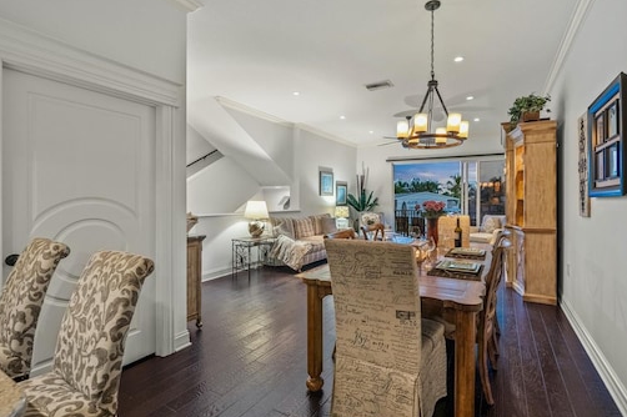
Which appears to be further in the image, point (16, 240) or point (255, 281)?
point (255, 281)

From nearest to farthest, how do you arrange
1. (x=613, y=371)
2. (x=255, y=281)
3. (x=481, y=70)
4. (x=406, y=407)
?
(x=406, y=407)
(x=613, y=371)
(x=481, y=70)
(x=255, y=281)

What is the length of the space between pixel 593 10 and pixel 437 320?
2543 mm

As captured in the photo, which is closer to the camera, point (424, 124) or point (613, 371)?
point (613, 371)

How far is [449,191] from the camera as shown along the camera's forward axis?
804 cm

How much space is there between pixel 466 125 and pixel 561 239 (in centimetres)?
166

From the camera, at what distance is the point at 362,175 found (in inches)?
357

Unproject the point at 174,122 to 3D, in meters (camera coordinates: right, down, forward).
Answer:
(-1.09, -0.69, 2.78)

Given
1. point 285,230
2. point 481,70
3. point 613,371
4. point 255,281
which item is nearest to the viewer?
point 613,371

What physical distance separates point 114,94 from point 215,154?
15.0 feet

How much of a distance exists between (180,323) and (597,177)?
11.0 feet

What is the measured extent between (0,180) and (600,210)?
3719mm

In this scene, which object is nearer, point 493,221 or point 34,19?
point 34,19

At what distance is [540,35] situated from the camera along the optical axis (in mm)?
2948

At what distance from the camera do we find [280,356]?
269cm

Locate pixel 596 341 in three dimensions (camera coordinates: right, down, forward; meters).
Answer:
(2.08, 0.97, 2.29)

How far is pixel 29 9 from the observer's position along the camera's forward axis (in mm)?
2035

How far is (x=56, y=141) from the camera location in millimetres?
2230

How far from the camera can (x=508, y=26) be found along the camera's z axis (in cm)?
282

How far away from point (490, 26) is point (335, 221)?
5.54 m

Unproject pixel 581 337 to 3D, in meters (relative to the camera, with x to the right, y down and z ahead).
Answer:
(2.23, 1.07, 2.60)

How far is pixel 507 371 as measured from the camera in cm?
225

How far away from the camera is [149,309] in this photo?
2.75m
